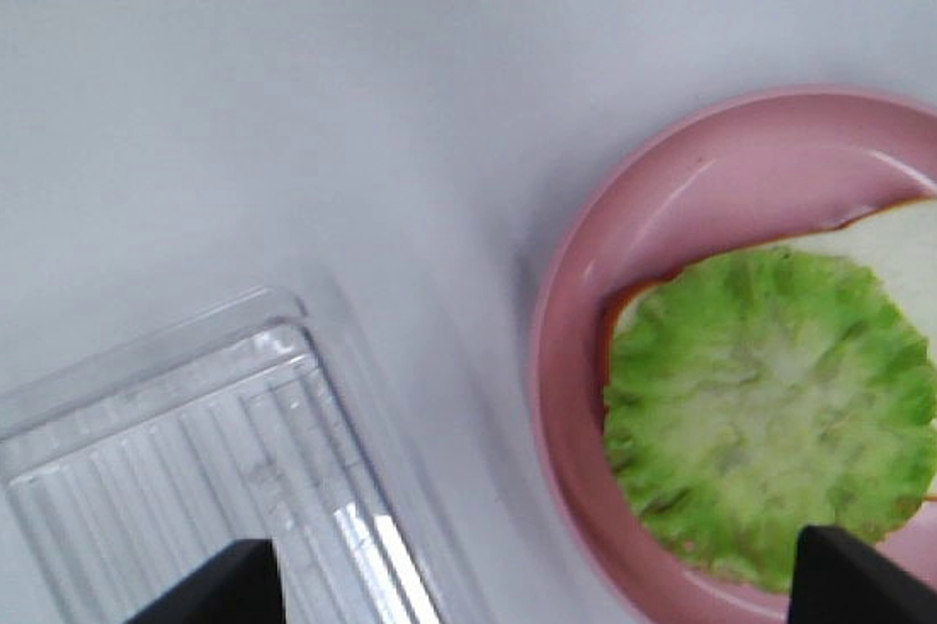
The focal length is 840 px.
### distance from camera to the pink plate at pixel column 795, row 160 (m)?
0.306 meters

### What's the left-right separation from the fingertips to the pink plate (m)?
0.098 meters right

